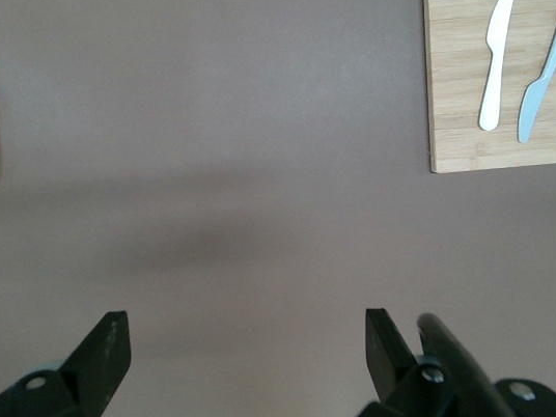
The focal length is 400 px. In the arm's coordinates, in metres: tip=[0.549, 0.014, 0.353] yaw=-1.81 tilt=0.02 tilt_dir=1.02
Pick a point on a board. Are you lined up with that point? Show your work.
Board: pixel (456, 75)
Going straight down, the gripper lands at: (267, 185)
Offset right in the picture ≈ 0.233 m
Offset up in the picture ≈ 0.135 m
Picture right, in the arm's axes = (cos(yaw), sin(yaw)) = (cos(-1.81), sin(-1.81)) = (-0.237, -0.972)
Picture up, in the arm's axes = (-sin(yaw), cos(yaw)) = (0.972, -0.237)
Move = offset right · picture right + offset up · picture up = 0.233 · (-0.237, -0.972) + 0.135 · (0.972, -0.237) = (0.076, -0.258) m
Target = tip + move = (0.549, 0.014) + (0.076, -0.258) = (0.625, -0.244) m
Distance to move = √(0.076² + (-0.258)²) = 0.269 m
Lined up (within 0.02 m)? 0.269 ≥ 0.02, so no
